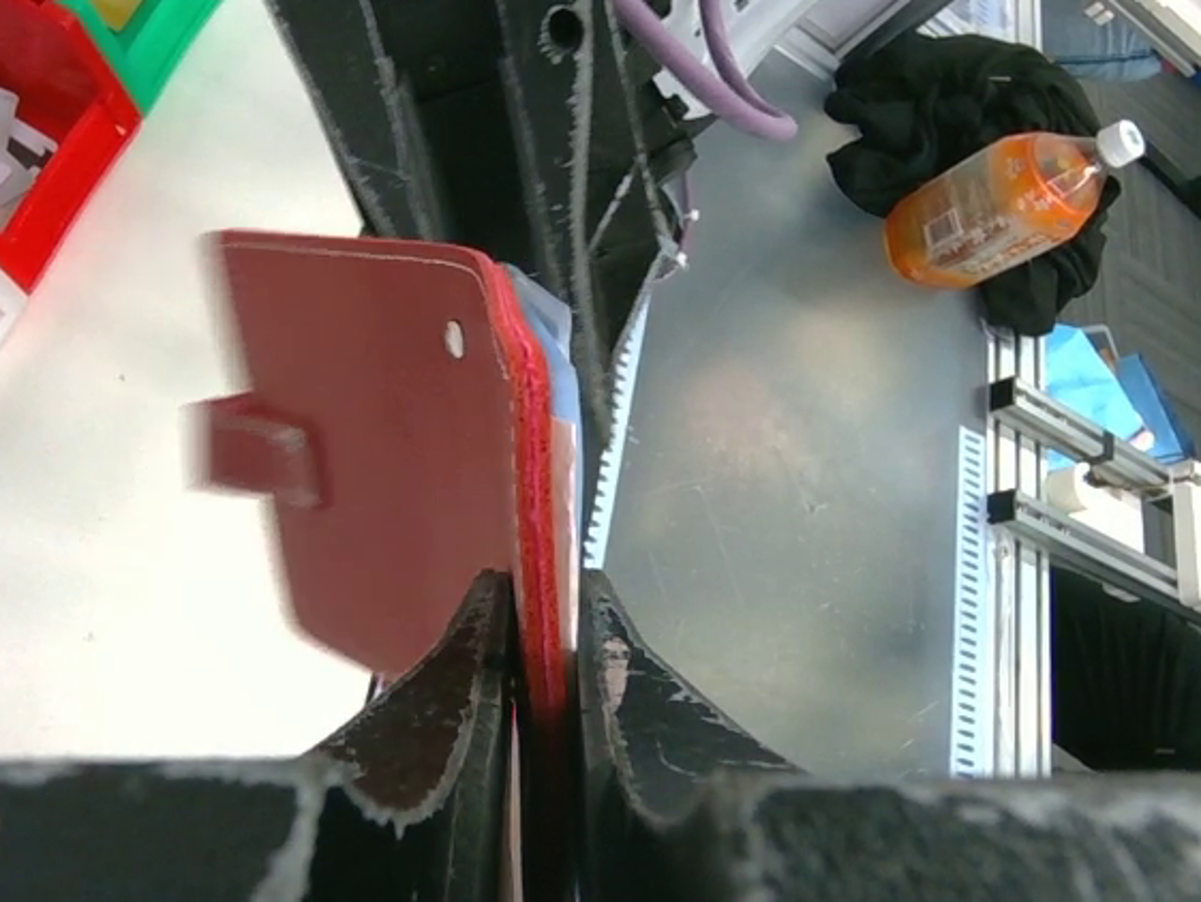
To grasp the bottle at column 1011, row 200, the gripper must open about 0.10m.
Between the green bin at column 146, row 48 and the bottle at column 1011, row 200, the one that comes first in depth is the green bin.
